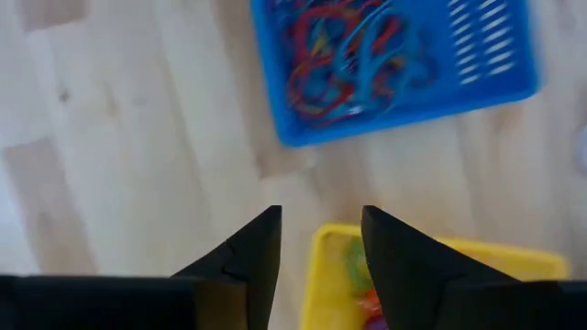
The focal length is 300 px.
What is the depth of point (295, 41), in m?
0.202
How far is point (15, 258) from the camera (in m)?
0.219
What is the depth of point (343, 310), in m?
0.229
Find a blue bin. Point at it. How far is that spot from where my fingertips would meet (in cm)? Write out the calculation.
Where the fingertips would meet: pixel (323, 217), depth ≈ 10.9 cm
Blue bin: pixel (394, 63), depth ≈ 21.3 cm
Ahead = object depth − fingertip depth = 21.3 − 10.9 = 10.4 cm
Right of the fingertips ≈ 6.2 cm
Down from the fingertips ≈ -9.3 cm
Total distance = √(ahead² + right² + down²) = √(10.4² + 6.2² + (-9.3)²) = 15.3 cm
